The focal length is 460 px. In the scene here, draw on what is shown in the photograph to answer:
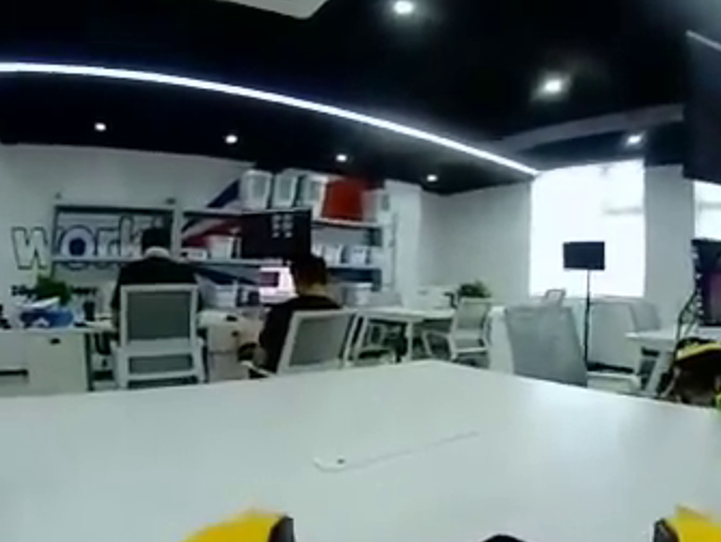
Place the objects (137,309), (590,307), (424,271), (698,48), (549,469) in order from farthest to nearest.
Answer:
(424,271), (590,307), (137,309), (698,48), (549,469)

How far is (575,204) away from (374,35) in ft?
12.00

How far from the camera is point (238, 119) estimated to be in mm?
4874

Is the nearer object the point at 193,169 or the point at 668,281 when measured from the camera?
the point at 668,281

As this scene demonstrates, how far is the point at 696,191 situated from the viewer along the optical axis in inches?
157.71

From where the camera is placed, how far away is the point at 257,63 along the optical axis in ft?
11.86

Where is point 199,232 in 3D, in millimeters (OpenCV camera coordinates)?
(-1889, -461, 5051)

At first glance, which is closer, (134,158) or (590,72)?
(590,72)

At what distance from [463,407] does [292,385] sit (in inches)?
16.86

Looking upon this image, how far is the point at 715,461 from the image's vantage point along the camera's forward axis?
471 millimetres

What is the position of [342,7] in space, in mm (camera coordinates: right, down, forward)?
(-230, -1811, 2786)

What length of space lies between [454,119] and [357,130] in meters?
1.20

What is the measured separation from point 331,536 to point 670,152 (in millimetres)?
5387

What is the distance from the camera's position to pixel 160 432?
0.70m

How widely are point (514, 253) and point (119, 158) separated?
5.18 meters

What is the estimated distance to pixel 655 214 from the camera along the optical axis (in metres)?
4.45

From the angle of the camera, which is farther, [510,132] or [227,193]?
[227,193]

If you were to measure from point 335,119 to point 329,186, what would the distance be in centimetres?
103.8

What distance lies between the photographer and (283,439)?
0.70m

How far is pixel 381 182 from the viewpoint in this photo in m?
6.25

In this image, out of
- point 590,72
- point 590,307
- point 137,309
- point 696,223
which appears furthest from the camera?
point 590,307

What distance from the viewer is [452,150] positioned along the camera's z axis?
5.51 metres

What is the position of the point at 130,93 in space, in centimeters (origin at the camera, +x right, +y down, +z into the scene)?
(-244.8, -178.2, 398.0)
